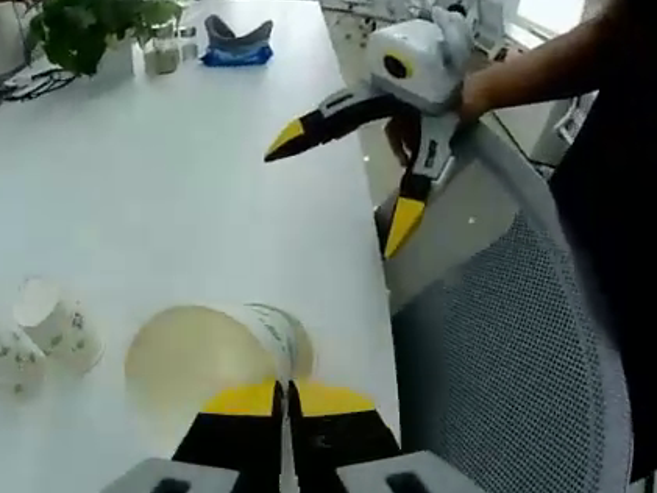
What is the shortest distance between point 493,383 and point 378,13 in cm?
447.0

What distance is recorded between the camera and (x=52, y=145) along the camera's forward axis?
431 mm

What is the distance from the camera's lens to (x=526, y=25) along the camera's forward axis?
3.43 meters

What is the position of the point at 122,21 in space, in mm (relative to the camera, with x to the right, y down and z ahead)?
(-428, -486, 484)

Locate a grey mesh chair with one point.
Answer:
[525, 350]

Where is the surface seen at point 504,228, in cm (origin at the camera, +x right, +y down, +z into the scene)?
(18.4, -1.5, 30.8)

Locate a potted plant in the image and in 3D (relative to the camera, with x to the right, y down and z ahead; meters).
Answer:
(95, 14), at (-0.457, -0.472, 0.420)

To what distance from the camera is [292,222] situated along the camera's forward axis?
1.285 feet

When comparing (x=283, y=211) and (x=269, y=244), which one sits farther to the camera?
(x=283, y=211)

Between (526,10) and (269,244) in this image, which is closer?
(269,244)

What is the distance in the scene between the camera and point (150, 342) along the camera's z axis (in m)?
0.11

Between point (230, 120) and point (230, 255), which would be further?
point (230, 120)

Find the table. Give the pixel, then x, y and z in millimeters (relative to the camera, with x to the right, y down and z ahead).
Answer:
(134, 194), at (-258, -68, 384)

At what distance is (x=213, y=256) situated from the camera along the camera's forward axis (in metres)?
0.34

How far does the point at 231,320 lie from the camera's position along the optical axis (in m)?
0.11

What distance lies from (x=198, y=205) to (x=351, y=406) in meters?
0.36

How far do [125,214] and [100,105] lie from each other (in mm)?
382

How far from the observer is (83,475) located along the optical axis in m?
0.17

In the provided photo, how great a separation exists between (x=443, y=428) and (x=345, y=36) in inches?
173.60

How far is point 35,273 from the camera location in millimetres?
279
